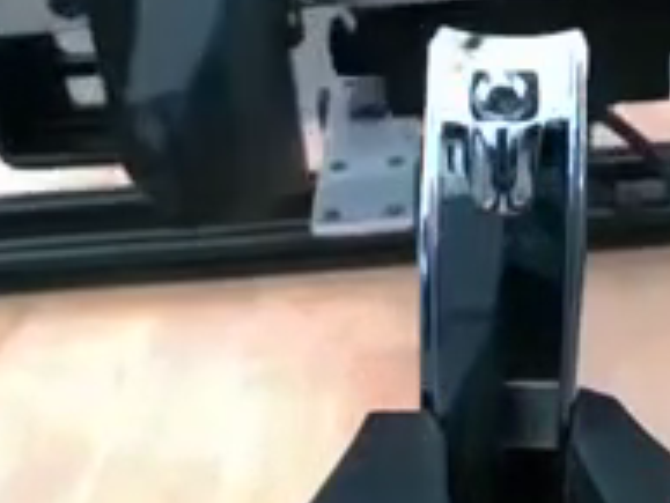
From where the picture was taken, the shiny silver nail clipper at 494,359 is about 4 inches away.
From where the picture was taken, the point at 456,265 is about 4 inches away.
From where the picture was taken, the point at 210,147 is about 5 inches away.
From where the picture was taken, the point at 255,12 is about 6 inches away.
